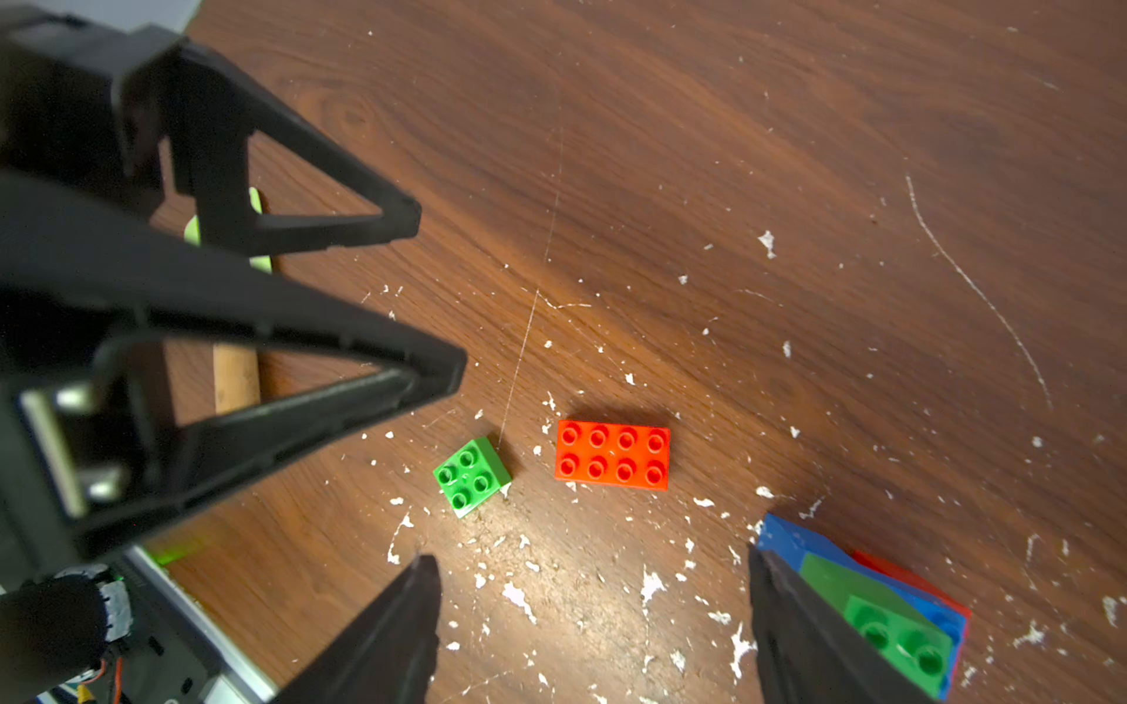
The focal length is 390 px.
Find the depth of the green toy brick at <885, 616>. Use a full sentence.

Relative to the camera, the green toy brick at <885, 616> sits at a depth of 13 centimetres.

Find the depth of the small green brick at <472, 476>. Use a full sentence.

Relative to the camera, the small green brick at <472, 476> sits at a depth of 23 centimetres.

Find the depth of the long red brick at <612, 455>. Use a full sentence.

Relative to the camera, the long red brick at <612, 455> sits at a depth of 22 centimetres.

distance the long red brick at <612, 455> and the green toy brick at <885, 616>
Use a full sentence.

As the crow flies, the long red brick at <612, 455> to the green toy brick at <885, 616> is 13 centimetres.

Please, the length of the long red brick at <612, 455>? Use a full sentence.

From one end to the other, the long red brick at <612, 455> is roughly 6 centimetres.

